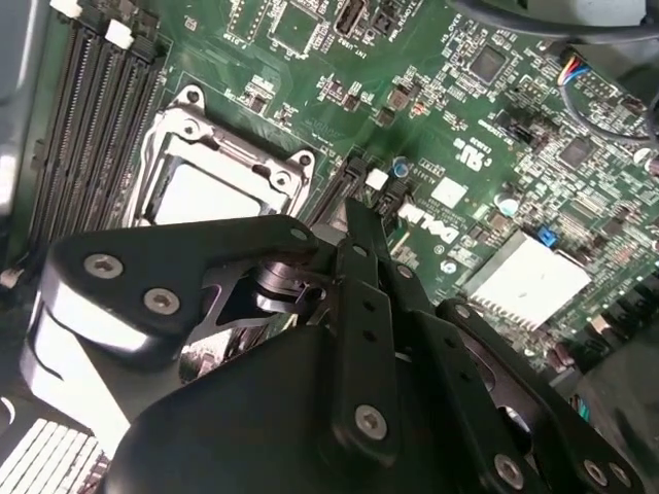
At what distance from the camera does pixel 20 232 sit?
219mm

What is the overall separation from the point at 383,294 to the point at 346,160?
0.10m

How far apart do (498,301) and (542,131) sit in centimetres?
8.8

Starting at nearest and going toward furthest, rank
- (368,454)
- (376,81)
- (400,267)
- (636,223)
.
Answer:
(368,454) < (400,267) < (376,81) < (636,223)

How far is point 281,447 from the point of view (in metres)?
0.06

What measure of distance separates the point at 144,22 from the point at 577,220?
0.700ft

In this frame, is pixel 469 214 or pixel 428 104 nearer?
pixel 428 104

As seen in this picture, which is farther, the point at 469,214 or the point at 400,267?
the point at 469,214

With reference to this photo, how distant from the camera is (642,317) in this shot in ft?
0.69

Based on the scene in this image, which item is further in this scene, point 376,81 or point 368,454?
point 376,81

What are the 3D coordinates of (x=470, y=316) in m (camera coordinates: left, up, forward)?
(-0.043, -0.022, 0.124)

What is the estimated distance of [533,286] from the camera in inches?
8.15

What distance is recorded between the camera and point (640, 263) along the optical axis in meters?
0.21

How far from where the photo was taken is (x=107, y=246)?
0.08 metres

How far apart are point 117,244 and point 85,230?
0.16m

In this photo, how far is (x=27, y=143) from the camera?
19.3 centimetres

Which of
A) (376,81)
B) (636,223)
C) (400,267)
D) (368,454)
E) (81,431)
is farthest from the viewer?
(81,431)

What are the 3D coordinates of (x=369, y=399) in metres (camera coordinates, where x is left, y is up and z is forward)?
(-0.007, -0.026, 0.069)

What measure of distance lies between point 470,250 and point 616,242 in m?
0.07

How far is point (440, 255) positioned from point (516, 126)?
0.07m

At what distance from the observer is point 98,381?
0.224 ft

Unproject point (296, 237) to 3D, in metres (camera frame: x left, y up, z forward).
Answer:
(0.009, 0.002, 0.119)

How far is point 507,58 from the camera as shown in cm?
16.4
